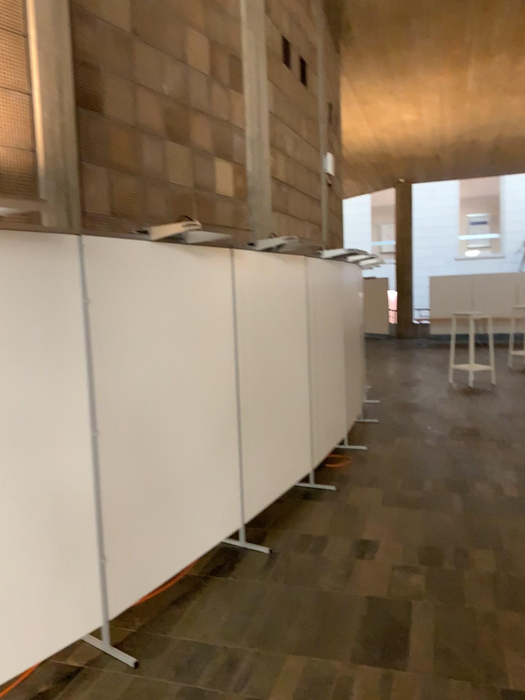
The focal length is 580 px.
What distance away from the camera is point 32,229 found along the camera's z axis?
2.33m

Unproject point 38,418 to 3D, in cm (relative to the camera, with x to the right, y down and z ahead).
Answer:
(-93, 32, 241)

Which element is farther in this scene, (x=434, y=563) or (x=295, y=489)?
(x=295, y=489)

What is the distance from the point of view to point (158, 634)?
2.83 meters

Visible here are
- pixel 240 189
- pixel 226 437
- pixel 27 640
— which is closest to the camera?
pixel 27 640

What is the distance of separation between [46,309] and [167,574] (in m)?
1.60

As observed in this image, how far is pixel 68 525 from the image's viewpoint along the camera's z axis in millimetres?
2549

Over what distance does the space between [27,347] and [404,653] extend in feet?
6.93

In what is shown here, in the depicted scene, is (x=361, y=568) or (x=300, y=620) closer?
(x=300, y=620)

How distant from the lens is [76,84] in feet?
9.39

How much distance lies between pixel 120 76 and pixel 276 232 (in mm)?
1949

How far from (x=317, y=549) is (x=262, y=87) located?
3463 millimetres

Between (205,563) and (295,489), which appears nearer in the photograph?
(205,563)

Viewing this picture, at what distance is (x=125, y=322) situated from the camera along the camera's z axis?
2828 mm

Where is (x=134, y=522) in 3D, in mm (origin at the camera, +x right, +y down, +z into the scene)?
(-635, 898, 2898)

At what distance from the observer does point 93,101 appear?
2.95 m

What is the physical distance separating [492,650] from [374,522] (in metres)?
1.48

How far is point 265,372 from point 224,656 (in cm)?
194

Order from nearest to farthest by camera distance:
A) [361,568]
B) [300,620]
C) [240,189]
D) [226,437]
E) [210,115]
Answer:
1. [300,620]
2. [361,568]
3. [226,437]
4. [210,115]
5. [240,189]

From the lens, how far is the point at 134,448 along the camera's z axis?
2893 mm

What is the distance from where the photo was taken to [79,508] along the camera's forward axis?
2.60 m

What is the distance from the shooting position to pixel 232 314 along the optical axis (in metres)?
3.70

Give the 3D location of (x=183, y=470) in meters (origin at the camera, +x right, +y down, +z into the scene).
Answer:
(-0.44, 0.72, 3.25)
